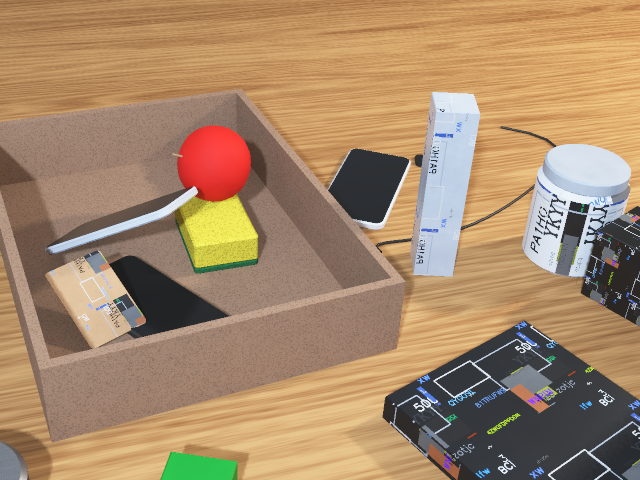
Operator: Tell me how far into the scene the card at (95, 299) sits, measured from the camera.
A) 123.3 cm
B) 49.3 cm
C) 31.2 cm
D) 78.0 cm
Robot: D
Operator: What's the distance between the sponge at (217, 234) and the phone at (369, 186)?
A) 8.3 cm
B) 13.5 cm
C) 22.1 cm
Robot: C
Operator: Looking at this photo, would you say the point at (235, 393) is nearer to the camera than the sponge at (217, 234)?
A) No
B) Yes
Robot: B
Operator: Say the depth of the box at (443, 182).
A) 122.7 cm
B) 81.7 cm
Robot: B
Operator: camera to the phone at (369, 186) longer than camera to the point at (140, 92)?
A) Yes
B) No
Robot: B
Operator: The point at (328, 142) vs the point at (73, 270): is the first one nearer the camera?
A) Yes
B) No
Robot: B
